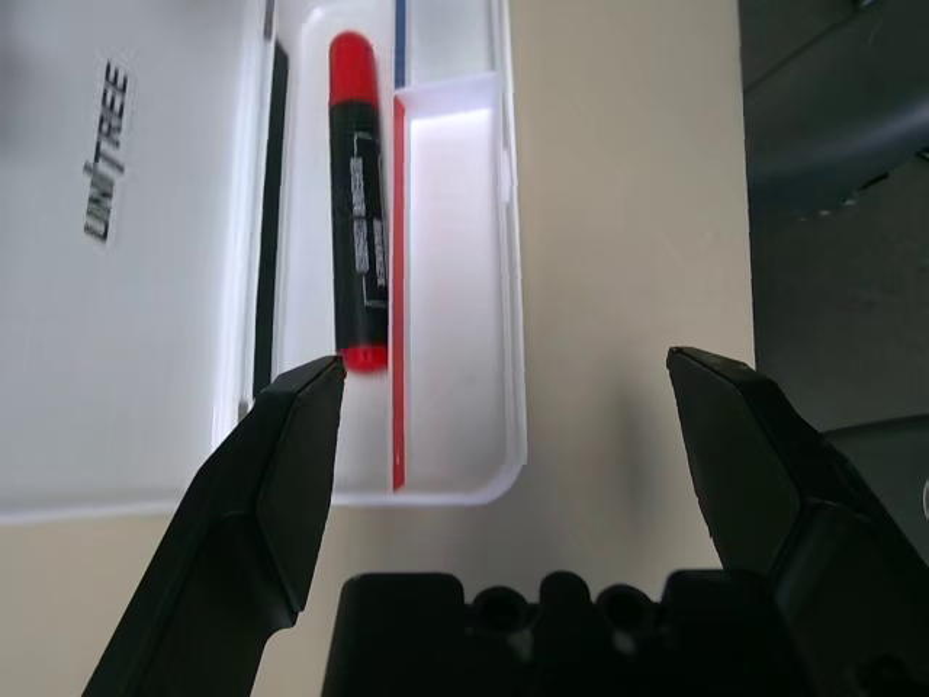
Query: How wide is the red-and-black marker where the fingers would close on it?
Result: 1.6 cm
